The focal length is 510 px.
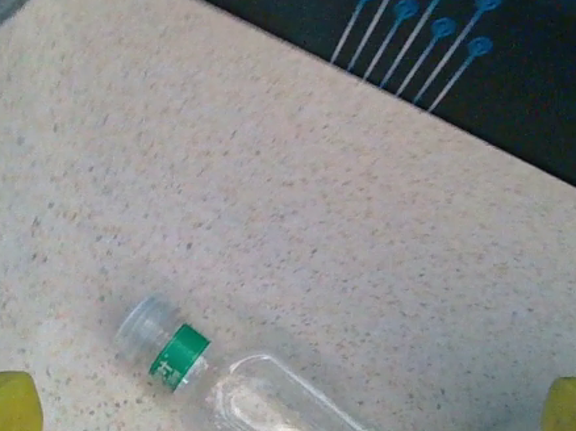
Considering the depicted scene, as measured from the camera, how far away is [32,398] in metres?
0.09

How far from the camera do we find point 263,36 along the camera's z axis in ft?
1.64

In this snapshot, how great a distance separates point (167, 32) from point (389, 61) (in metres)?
0.21

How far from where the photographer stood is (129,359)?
12.50 inches

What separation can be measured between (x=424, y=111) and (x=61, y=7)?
35.2 cm

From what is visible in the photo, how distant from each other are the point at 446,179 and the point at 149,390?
31.8 cm

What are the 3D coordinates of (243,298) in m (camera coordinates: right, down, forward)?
(-0.031, 0.059, 0.360)

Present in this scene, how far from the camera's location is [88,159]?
0.38 meters

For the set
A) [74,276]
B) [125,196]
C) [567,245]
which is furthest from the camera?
[567,245]

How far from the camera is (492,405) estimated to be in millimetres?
377

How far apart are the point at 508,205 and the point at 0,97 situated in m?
0.45

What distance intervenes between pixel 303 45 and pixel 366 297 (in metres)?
0.26

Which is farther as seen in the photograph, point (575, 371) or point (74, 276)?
point (575, 371)

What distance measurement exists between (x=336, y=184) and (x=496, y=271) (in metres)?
0.16

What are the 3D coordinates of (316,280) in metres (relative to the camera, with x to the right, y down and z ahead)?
(0.021, 0.049, 0.384)

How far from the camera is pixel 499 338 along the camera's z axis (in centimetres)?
40.8

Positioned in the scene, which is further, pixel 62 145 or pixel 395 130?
pixel 395 130

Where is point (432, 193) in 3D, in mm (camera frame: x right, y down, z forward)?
(130, -20, 462)

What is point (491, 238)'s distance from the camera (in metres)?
0.46

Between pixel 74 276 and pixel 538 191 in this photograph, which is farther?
pixel 538 191

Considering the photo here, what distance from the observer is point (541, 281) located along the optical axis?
17.72 inches

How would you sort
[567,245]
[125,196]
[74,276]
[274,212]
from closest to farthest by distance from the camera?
[74,276] → [125,196] → [274,212] → [567,245]

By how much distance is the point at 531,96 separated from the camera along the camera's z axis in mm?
471
